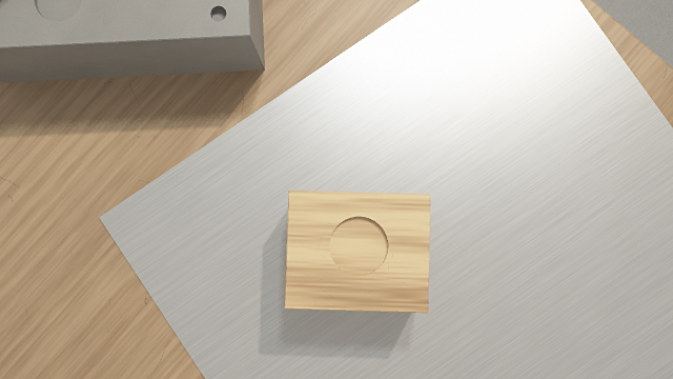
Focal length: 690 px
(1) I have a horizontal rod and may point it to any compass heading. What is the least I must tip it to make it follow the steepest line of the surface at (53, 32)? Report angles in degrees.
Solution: 0
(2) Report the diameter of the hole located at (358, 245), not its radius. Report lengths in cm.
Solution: 3
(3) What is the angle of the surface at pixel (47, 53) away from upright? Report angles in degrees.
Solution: 0
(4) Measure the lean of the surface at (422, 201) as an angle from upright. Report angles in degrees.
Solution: 90
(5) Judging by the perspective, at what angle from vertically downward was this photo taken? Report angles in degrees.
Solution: 4
